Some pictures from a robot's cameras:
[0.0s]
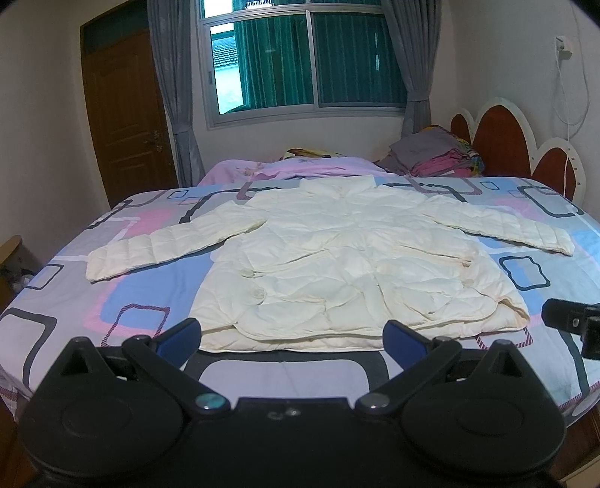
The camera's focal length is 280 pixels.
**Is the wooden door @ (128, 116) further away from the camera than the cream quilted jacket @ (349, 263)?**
yes

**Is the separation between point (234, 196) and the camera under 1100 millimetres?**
yes

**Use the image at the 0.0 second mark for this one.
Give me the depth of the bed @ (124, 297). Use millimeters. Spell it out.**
four hundred forty millimetres

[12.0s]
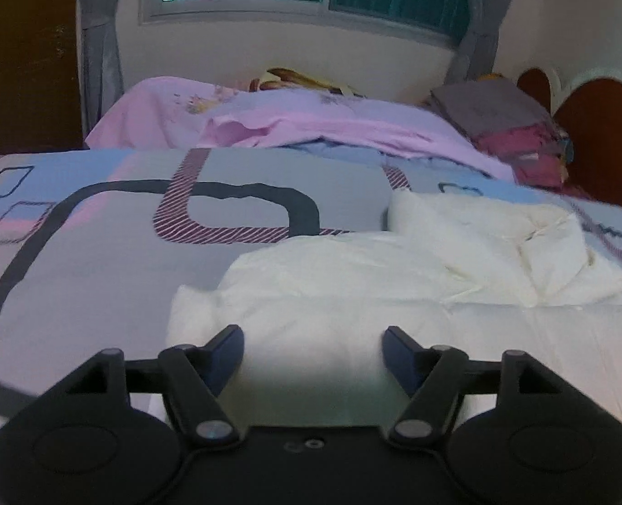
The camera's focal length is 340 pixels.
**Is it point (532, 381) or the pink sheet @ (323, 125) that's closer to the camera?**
point (532, 381)

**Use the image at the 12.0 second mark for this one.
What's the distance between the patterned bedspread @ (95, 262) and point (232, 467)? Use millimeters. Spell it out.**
two hundred twenty-three millimetres

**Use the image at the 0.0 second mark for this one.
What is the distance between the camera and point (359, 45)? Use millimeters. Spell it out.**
one thousand six hundred sixty-five millimetres

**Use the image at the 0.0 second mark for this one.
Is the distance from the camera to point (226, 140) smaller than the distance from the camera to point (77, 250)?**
no

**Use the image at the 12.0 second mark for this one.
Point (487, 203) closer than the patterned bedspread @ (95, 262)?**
no

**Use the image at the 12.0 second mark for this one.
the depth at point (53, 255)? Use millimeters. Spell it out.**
two hundred ten millimetres

